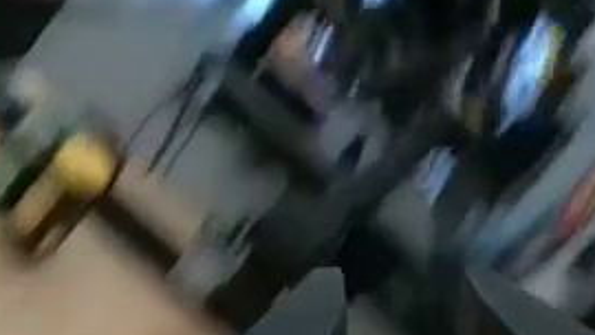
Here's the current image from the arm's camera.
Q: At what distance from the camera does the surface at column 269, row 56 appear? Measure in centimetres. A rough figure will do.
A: 114
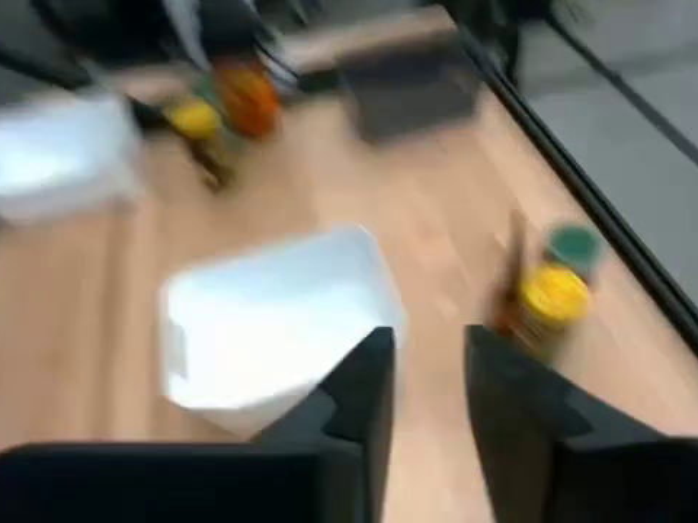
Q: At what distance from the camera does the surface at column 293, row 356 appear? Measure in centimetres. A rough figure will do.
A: 46
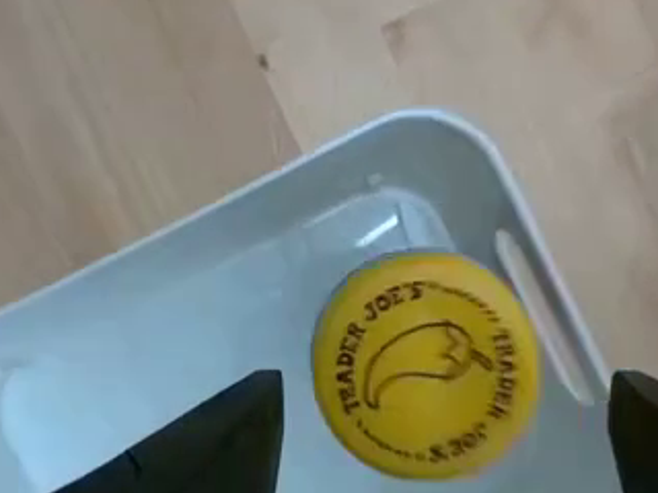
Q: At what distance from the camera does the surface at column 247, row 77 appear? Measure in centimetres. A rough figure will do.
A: 25
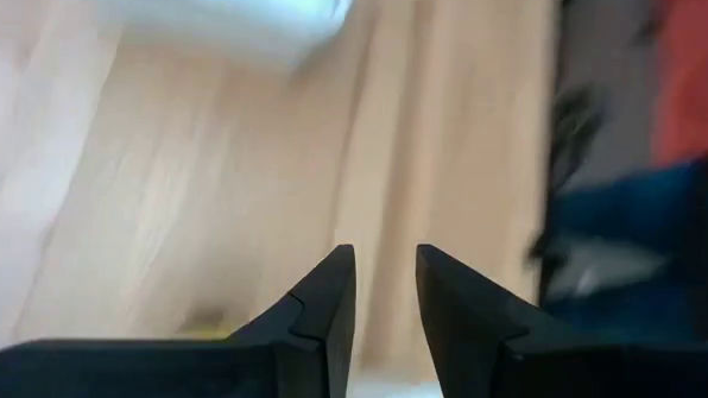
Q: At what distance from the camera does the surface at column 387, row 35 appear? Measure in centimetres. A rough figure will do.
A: 37
